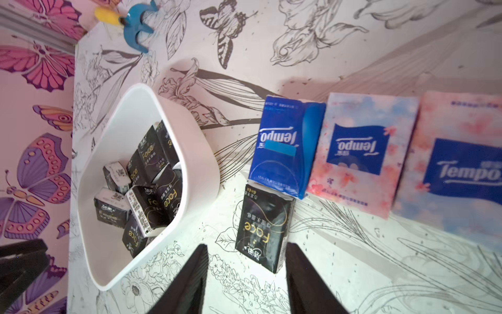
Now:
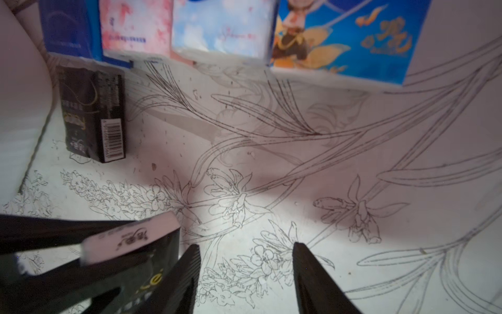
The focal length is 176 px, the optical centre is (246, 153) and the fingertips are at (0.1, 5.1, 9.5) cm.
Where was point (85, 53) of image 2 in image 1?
[291, 192]
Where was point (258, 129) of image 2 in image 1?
[460, 288]
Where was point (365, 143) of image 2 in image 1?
out of view
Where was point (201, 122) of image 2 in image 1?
[382, 258]
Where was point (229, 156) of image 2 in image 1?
[416, 301]
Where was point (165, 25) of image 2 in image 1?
[390, 197]
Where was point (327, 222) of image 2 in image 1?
out of view
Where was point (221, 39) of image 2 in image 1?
[467, 230]
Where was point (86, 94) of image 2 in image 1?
[277, 217]
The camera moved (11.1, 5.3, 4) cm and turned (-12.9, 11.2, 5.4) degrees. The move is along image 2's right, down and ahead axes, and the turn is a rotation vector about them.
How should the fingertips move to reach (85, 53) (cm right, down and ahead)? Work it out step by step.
In image 1: (291, 192)
Lens distortion: small
With the camera's turn undone = (291, 192) rotated by (12.9, -11.2, -5.4) degrees = (256, 149)
Disparity in x = 256 − 85 = 171 px
Pixels from centre = 256 − 246 = 10 px
Depth = (focal length × move right − pixels from centre × move ahead) ÷ disparity = (176 × 11.1 − 10 × 4) ÷ 171 = (1953.6 − 40) ÷ 171 = 1913.6 ÷ 171 = 11.2 cm
Right of the camera ≈ -10.3 cm
Down from the camera ≈ -6.0 cm
From the fingertips = (right, down, depth) − fingertips = (-10.3, -6.0, 11.2) − (0.1, 5.1, 9.5) = (-10.4, -11.1, 1.7) cm
Is that point where the fingertips would close? no
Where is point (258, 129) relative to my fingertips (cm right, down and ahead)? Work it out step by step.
In image 1: (460, 288)
Lens distortion: small
With the camera's turn undone = (460, 288) rotated by (12.9, -11.2, -5.4) degrees = (381, 204)
Disparity in x = 381 − 258 = 123 px
Pixels from centre = 381 − 246 = 135 px
Depth = (focal length × move right − pixels from centre × move ahead) ÷ disparity = (176 × 11.1 − 135 × 4) ÷ 123 = (1953.6 − 540) ÷ 123 = 1413.6 ÷ 123 = 11.5 cm
Right of the camera = (x − centre x) × depth ÷ focal length = (258 − 246) × 11.5 ÷ 176 = 0.8 cm
Down from the camera = (y − centre y) × depth ÷ focal length = (129 − 153) × 11.5 ÷ 176 = -1.6 cm
From the fingertips = (right, down, depth) − fingertips = (0.8, -1.6, 11.5) − (0.1, 5.1, 9.5) = (0.7, -6.7, 2.0) cm
Is that point where the fingertips would close? no
